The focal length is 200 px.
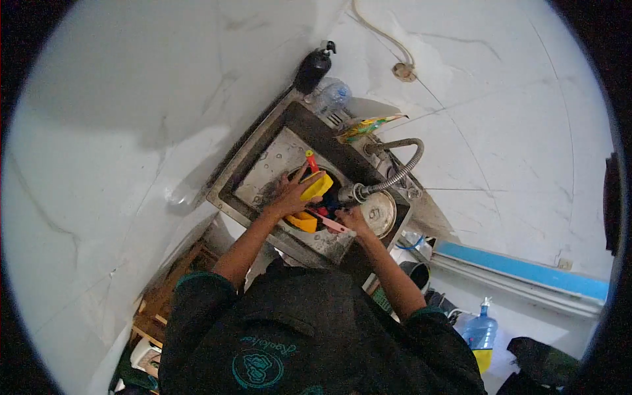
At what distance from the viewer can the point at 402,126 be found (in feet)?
1.648

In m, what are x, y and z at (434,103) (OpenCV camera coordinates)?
(0.279, -0.228, 0.352)

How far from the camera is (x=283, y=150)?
0.729 metres

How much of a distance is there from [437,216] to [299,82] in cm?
81.0

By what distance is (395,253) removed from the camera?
1.528m

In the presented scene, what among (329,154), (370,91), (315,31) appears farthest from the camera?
(329,154)

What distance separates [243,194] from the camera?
0.696 meters

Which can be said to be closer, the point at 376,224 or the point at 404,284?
the point at 404,284

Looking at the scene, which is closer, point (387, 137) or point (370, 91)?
point (370, 91)

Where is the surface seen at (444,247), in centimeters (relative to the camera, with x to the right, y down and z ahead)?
(115.4, 37.3, 145.1)

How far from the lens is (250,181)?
698 mm

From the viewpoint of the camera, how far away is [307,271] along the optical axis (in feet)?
1.784

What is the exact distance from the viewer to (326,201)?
58.6cm

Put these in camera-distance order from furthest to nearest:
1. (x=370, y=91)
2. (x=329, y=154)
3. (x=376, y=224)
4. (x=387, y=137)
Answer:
(x=329, y=154) > (x=376, y=224) > (x=387, y=137) > (x=370, y=91)

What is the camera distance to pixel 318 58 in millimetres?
403

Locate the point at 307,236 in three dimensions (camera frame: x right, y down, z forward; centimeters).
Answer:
(-1.4, 12.9, 80.5)

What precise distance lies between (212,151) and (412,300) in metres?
0.534

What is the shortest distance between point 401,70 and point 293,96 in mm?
327

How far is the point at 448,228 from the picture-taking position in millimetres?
835

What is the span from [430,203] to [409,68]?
0.601m

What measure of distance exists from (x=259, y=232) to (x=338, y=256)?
1.455 ft

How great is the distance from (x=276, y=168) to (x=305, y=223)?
301mm
